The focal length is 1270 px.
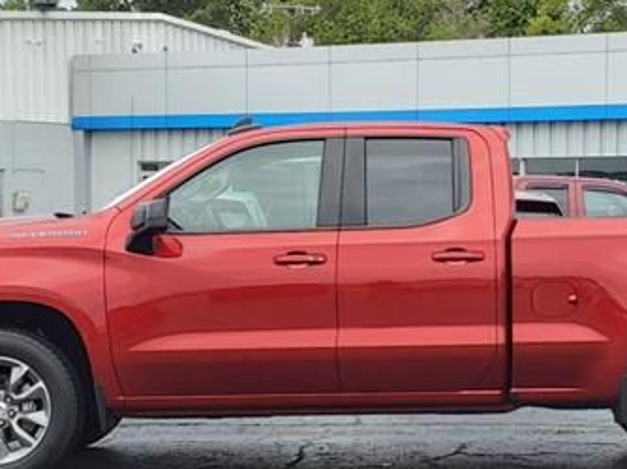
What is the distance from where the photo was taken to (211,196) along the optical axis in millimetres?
6911

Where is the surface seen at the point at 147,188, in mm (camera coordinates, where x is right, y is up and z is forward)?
(-891, 246, 6938)

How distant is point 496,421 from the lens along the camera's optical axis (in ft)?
29.7

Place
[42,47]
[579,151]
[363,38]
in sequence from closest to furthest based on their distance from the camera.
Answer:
[579,151] < [42,47] < [363,38]

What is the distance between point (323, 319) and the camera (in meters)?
6.64

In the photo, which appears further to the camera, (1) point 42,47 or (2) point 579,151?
(1) point 42,47

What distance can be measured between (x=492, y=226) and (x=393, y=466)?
171 cm

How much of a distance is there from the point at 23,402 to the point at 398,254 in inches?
85.4

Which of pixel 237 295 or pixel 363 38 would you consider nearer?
pixel 237 295

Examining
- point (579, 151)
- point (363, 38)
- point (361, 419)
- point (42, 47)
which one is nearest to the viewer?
point (361, 419)

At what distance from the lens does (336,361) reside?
21.7 ft

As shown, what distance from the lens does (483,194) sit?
6.78m

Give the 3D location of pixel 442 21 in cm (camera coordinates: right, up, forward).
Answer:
(684, 1131, 6790)

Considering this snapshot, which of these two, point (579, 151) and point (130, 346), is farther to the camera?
point (579, 151)

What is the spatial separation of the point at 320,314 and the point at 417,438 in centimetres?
212

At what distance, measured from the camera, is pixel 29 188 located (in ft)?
108

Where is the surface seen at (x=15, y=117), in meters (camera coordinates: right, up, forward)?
(-7.57, 2.98, 33.20)

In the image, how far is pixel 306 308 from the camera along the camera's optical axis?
664cm

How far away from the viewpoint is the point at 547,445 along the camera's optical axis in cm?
807

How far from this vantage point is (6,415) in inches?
272

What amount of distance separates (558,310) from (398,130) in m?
1.35

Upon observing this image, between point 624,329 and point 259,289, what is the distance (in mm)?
1908

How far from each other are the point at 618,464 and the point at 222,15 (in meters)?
72.3
